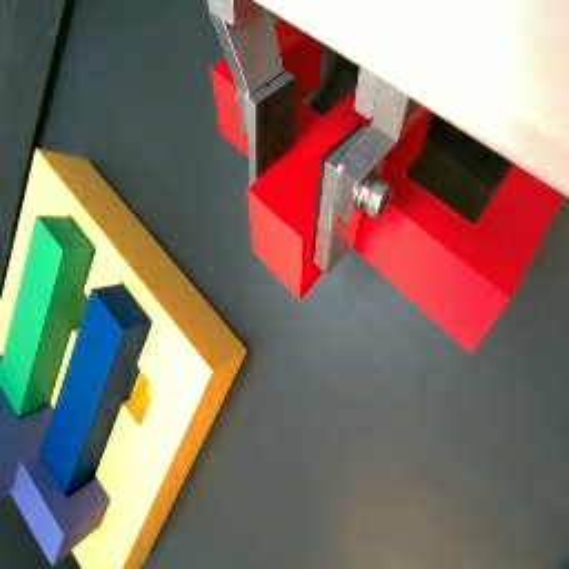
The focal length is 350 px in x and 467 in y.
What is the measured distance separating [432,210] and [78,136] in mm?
362

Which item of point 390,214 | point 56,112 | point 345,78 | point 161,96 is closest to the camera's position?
point 390,214

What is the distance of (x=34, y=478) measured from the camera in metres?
0.285

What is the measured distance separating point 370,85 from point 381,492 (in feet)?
0.750

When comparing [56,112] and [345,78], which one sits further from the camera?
[56,112]

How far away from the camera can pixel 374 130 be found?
0.414 ft

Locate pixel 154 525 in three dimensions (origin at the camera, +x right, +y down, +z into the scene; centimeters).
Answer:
(-11.7, 17.0, 32.7)

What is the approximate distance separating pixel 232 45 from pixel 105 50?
0.279 m

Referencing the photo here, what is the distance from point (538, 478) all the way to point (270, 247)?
0.204 meters

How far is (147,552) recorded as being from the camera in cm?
35.8

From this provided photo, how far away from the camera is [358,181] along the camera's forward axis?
120 mm

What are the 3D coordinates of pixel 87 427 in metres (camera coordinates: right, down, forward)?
(-0.149, 0.083, 0.271)

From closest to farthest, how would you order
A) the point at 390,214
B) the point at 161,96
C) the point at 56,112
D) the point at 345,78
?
the point at 390,214 → the point at 345,78 → the point at 161,96 → the point at 56,112

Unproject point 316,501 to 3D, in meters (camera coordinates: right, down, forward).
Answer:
(0.032, 0.131, 0.282)

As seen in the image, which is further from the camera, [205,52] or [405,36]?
[205,52]

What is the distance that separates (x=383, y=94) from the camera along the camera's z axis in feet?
0.333

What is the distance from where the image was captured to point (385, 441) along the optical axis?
0.835ft

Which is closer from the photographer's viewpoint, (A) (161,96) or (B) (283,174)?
(B) (283,174)

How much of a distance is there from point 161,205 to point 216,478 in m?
0.199

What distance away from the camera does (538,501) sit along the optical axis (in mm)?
217

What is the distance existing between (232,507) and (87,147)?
0.307 meters

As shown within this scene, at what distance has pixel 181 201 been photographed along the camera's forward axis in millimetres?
314

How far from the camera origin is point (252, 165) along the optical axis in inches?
6.20
